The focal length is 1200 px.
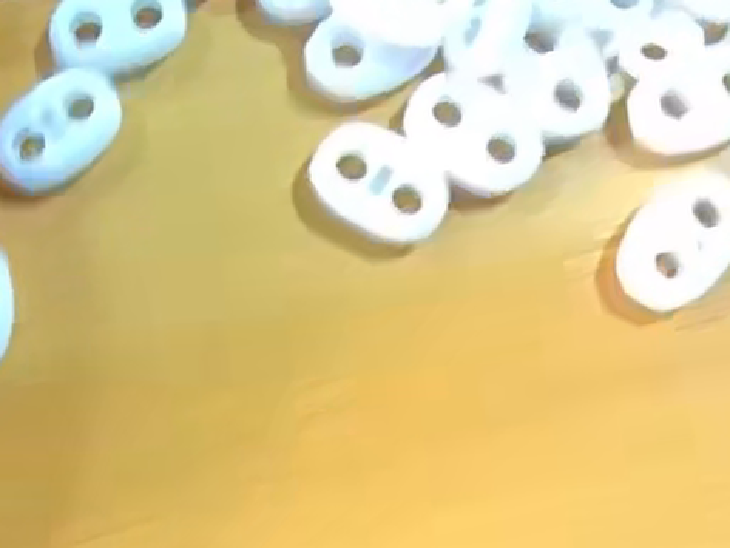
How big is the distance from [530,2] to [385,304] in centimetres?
5.3

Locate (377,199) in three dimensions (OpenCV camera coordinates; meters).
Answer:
(0.002, -0.012, 0.191)

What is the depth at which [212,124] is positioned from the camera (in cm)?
19.5

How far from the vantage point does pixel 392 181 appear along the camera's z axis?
0.627ft

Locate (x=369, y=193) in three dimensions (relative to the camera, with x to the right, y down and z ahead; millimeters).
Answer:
(1, -13, 191)

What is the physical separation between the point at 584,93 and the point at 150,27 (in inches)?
2.76

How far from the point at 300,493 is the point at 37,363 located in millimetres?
47

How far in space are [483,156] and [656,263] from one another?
31 mm

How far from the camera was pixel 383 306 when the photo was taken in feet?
0.64

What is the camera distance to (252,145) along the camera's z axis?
0.20 m

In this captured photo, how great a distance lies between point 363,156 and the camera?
0.630ft

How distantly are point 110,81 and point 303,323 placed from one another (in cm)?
5.0

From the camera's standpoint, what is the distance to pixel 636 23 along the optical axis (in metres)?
0.20

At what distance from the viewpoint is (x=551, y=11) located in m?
0.19

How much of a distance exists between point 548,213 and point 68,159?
0.08m

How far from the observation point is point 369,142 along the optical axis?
0.19 metres

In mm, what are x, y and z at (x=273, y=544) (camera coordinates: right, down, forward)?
(-14, 42, 186)

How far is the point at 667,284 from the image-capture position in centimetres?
19.2
